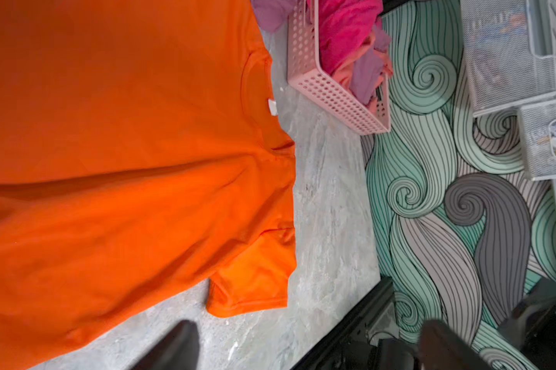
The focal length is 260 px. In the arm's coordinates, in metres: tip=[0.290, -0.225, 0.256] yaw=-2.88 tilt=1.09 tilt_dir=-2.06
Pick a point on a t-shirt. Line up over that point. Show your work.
T-shirt: pixel (119, 167)
Spot straight below the gripper: (96, 283)
Error right in the image ~ 0.002 m
Error up in the image ~ 0.107 m
Image right, in the arm's axes = (cos(yaw), sin(yaw)) = (cos(-2.88), sin(-2.88)) = (-0.966, -0.259)
Image up, in the arm's axes = (-sin(yaw), cos(yaw)) = (0.259, -0.966)
Move = error right * image right + error up * image up = 0.002 * (-0.966, -0.259) + 0.107 * (0.259, -0.966) = (0.026, -0.104) m
New position = tip + move = (0.290, -0.225) + (0.026, -0.104) = (0.316, -0.329) m
Distance to move = sqrt(0.026**2 + (-0.104)**2) = 0.107 m
Lined up already (within 0.02 m)? 0.107 >= 0.02, so no
